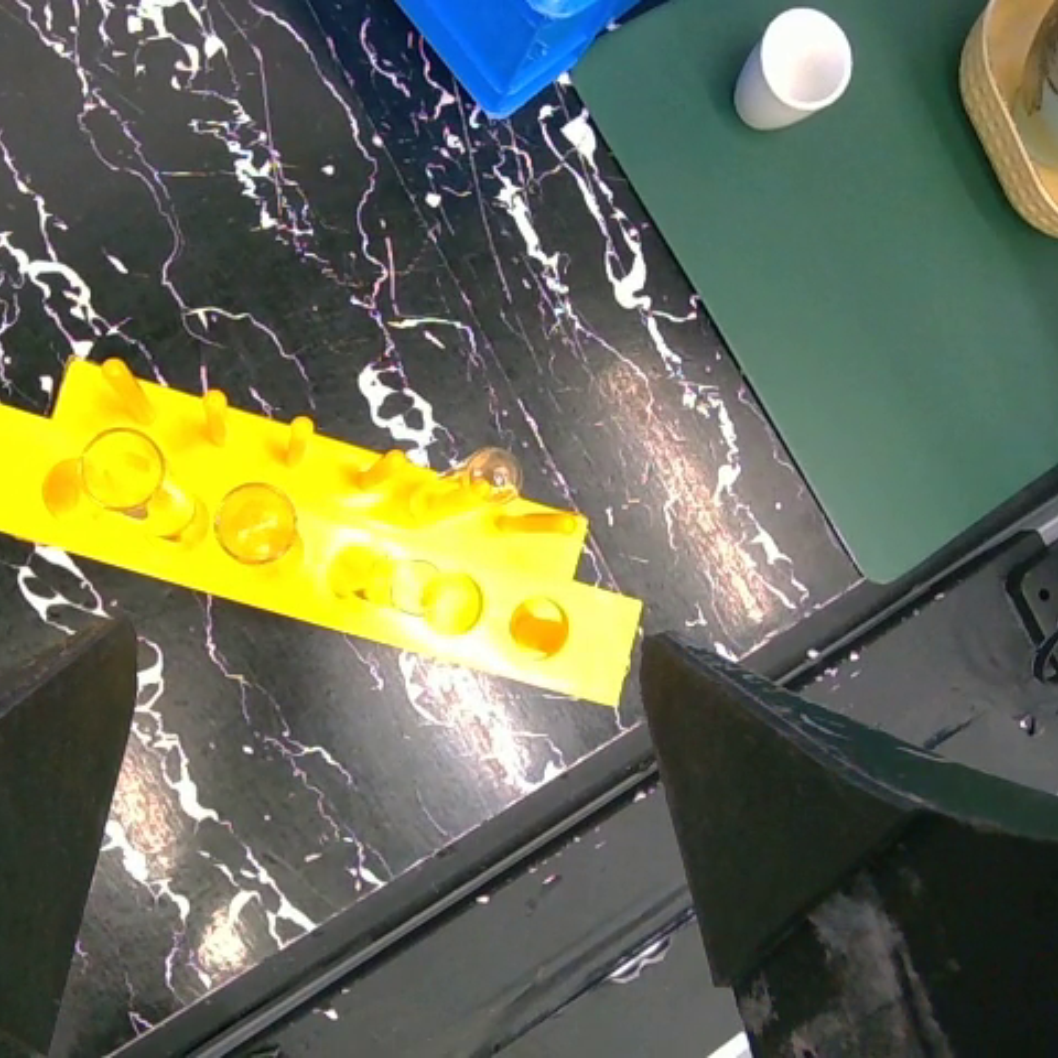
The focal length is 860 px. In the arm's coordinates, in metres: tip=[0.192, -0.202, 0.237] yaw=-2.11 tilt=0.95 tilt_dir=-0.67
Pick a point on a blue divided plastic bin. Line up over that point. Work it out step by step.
Blue divided plastic bin: at (505, 49)
Spot straight below the gripper: (322, 626)
Gap right in the image ~ 0.074 m
Gap up in the image ~ 0.235 m
Image right, in the arm's axes = (cos(yaw), sin(yaw)) = (cos(-2.11), sin(-2.11)) = (-0.513, -0.858)
Image up, in the arm's axes = (-sin(yaw), cos(yaw)) = (0.858, -0.513)
Move = gap right * image right + gap up * image up = 0.074 * (-0.513, -0.858) + 0.235 * (0.858, -0.513) = (0.164, -0.184) m
New position = tip + move = (0.192, -0.202) + (0.164, -0.184) = (0.356, -0.386) m
Distance to move = sqrt(0.164**2 + (-0.184)**2) = 0.246 m
Lined up before the move (within 0.02 m)? 0.246 >= 0.02, so no
